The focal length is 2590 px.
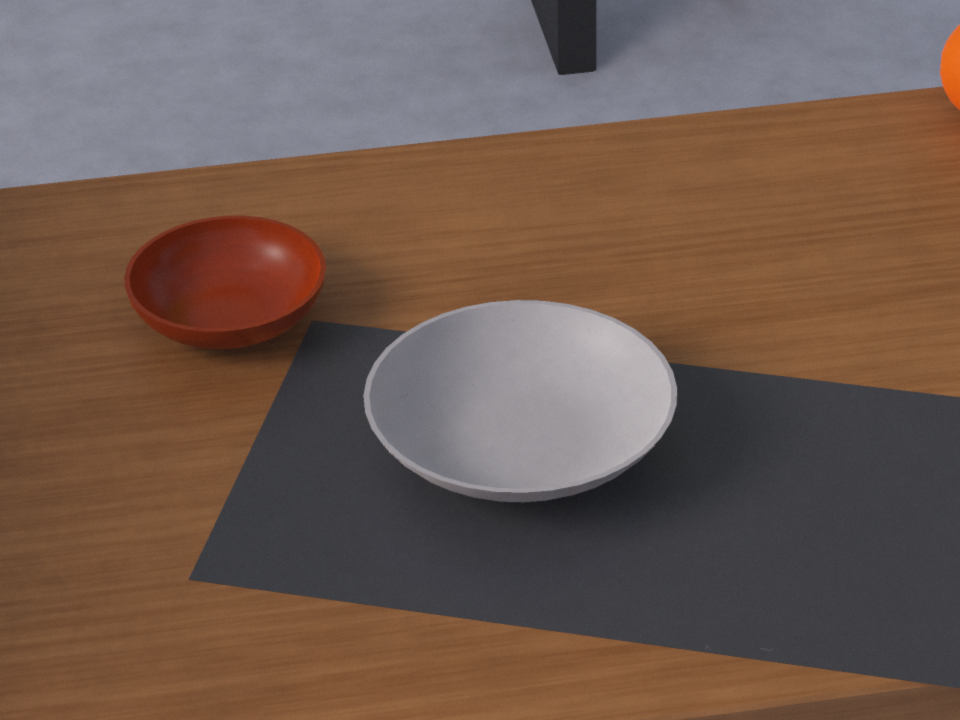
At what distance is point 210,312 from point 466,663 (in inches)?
12.52

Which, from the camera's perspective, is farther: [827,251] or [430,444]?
[827,251]

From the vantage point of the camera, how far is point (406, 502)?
4.349ft

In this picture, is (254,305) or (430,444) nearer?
(430,444)

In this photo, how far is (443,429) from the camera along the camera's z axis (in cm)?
136.6

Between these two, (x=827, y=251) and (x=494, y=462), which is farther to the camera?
(x=827, y=251)

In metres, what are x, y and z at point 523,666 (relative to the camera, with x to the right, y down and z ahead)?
(0.021, 0.146, 1.228)

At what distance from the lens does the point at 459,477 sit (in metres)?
1.332

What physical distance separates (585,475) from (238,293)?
256 millimetres

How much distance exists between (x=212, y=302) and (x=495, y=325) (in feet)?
0.560

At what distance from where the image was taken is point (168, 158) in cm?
328.2

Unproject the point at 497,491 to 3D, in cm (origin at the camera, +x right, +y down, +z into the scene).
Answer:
(0.9, 6.5, 127.8)

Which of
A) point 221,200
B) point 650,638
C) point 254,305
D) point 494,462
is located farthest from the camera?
point 221,200

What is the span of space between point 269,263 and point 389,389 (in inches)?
6.11

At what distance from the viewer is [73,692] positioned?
48.08 inches

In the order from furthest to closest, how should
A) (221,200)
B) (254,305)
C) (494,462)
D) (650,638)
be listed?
(221,200) > (254,305) > (494,462) > (650,638)

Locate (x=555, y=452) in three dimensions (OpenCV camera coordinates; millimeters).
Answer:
(39, 48, 1349)

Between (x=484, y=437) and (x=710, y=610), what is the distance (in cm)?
17.2

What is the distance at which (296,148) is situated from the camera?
3.293 metres

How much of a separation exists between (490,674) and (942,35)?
94.88 inches

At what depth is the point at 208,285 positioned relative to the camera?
1.477m

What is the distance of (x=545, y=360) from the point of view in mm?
1400

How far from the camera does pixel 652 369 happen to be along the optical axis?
4.480ft
